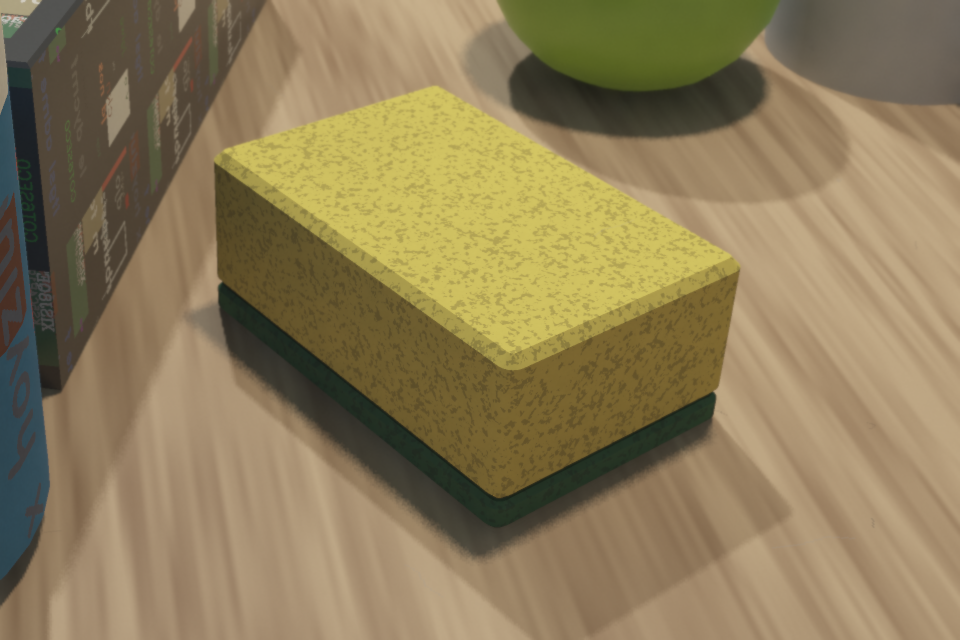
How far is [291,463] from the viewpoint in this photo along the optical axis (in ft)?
0.972

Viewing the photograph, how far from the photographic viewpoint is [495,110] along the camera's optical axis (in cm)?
42.5

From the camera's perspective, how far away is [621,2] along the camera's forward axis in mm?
397

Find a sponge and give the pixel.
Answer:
(472, 296)

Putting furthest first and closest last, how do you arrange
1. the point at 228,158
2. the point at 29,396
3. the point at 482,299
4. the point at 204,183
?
the point at 204,183 → the point at 228,158 → the point at 482,299 → the point at 29,396

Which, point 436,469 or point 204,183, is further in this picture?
point 204,183

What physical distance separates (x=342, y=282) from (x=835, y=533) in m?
0.101

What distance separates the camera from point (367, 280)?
0.288 metres

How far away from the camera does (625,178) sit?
39.8 cm

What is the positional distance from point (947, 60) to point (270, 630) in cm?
27.0

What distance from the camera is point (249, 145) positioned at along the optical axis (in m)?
0.321

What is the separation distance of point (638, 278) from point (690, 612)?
60 millimetres

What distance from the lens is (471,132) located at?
33.2cm

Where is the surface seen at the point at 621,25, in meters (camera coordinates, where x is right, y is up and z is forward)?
(0.035, 0.074, 0.401)

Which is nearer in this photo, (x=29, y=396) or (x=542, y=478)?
(x=29, y=396)

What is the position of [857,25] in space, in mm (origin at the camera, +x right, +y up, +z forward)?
(103, 81, 438)

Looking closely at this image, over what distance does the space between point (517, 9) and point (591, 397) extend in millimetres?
164

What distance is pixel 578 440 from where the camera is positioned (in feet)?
0.941
